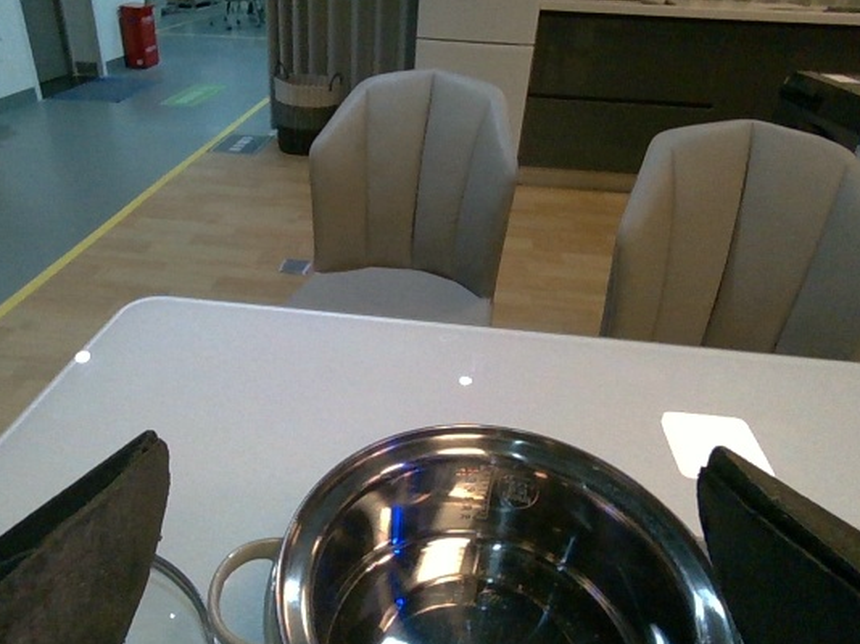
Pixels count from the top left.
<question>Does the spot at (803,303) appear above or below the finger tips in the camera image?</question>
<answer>above</answer>
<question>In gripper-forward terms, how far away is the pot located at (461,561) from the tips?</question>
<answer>8.6 in</answer>
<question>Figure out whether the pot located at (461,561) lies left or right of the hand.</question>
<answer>right</answer>
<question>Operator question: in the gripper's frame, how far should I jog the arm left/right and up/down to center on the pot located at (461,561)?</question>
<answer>2.0 in to the right, 11.3 in down</answer>
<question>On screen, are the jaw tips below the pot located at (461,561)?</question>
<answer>no</answer>
